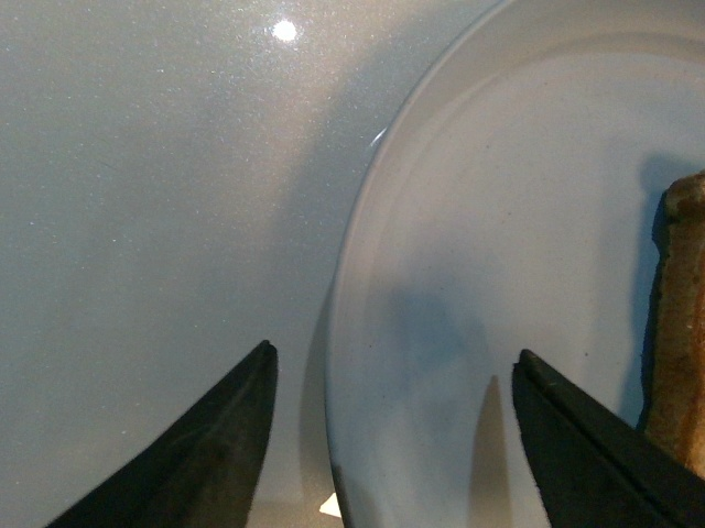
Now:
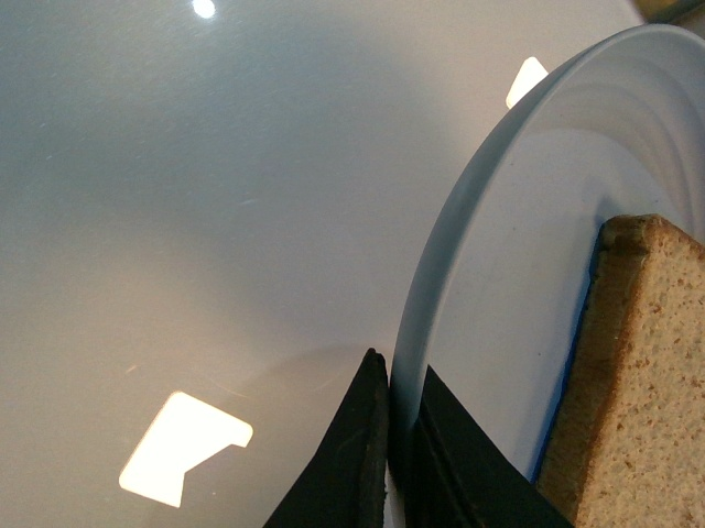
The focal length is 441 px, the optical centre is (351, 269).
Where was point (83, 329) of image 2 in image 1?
out of view
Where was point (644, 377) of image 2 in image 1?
out of view
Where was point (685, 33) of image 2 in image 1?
out of view
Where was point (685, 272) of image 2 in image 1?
out of view
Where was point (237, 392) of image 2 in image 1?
out of view
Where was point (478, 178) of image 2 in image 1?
moved
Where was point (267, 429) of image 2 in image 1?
out of view
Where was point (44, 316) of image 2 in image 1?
out of view
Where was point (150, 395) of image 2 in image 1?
out of view
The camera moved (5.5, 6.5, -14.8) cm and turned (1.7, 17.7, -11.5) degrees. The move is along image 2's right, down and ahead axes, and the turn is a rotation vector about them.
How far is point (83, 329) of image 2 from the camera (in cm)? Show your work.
Same point in image 1: out of view, so can't triangulate
Estimated depth ~ 22.2 cm
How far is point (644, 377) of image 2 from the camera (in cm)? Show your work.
Same point in image 1: out of view, so can't triangulate
Estimated depth ~ 13.6 cm
